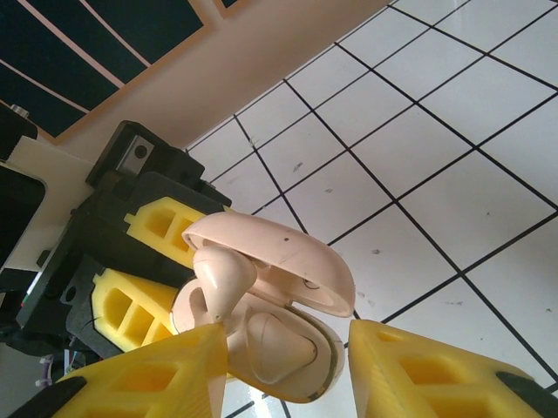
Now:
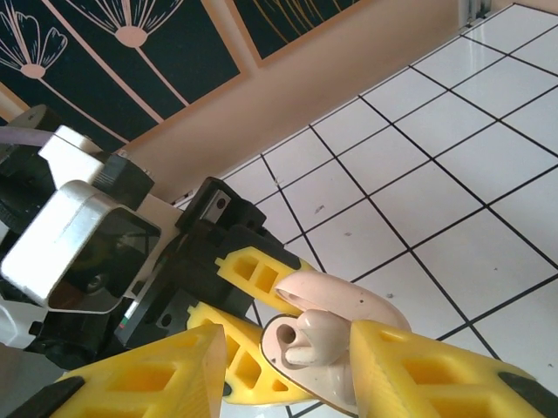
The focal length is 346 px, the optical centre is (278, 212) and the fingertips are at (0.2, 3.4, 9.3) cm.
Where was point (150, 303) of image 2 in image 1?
[51, 275]
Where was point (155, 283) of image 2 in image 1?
[58, 251]
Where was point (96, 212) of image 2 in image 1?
out of view
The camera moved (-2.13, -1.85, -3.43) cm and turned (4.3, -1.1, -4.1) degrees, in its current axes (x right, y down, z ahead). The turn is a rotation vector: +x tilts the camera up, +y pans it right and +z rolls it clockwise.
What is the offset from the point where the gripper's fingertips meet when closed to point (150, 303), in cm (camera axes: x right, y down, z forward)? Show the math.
Same point in image 1: (51, 275)
Lens distortion: small
Corrected for the turn = (51, 275) rotated by (-4.3, 1.1, 4.1) degrees = (52, 285)
Shift in x = 52 - 150 = -98 px
Pixels from centre = 52 - 278 = -226 px
Depth = (focal length * move right - pixels from centre * move ahead) / shift = (346 * (-2.13) - (-226) * (-3.43)) / (-98) = (-736.98 - 775.18) / (-98) = -1512.16 / (-98) = 15.4 cm
Right of the camera = (x - centre x) * depth / focal length = (150 - 278) * 15.4 / 346 = -5.7 cm
Down from the camera = (y - centre y) * depth / focal length = (303 - 212) * 15.4 / 346 = 4.1 cm
From the fingertips = (right, down, depth) - fingertips = (-5.7, 4.1, 15.4) - (0.2, 3.4, 9.3) = (-5.9, 0.7, 6.1) cm
Between the fingers? no
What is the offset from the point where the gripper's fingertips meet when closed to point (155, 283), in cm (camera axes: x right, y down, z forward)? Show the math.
Same point in image 1: (58, 251)
Lens distortion: small
Corrected for the turn = (58, 251) rotated by (-4.3, 1.1, 4.1) degrees = (62, 261)
Shift in x = 62 - 155 = -93 px
Pixels from centre = 62 - 278 = -216 px
Depth = (focal length * move right - pixels from centre * move ahead) / shift = (346 * (-2.13) - (-216) * (-3.43)) / (-93) = (-736.98 - 740.88) / (-93) = -1477.86 / (-93) = 15.9 cm
Right of the camera = (x - centre x) * depth / focal length = (155 - 278) * 15.9 / 346 = -5.7 cm
Down from the camera = (y - centre y) * depth / focal length = (283 - 212) * 15.9 / 346 = 3.3 cm
From the fingertips = (right, down, depth) - fingertips = (-5.7, 3.3, 15.9) - (0.2, 3.4, 9.3) = (-5.9, -0.1, 6.6) cm
Between the fingers? no
